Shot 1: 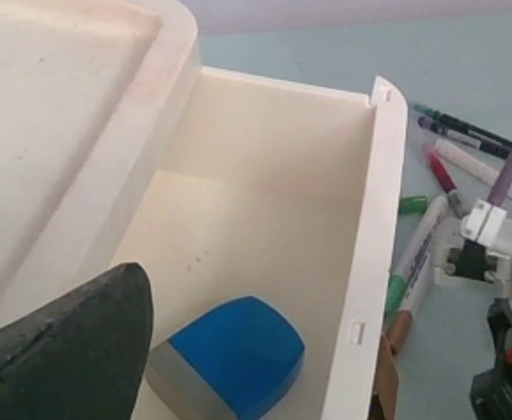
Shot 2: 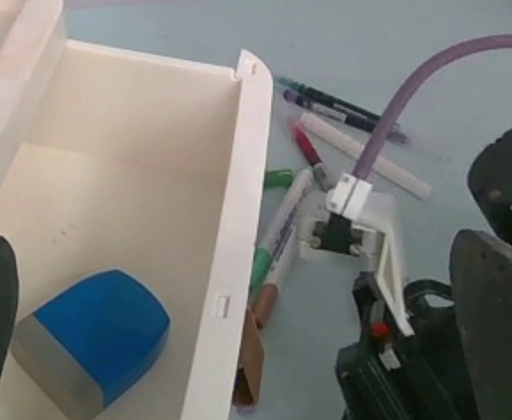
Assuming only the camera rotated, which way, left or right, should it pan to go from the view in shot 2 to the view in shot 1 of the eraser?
left

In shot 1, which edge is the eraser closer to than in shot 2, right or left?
right

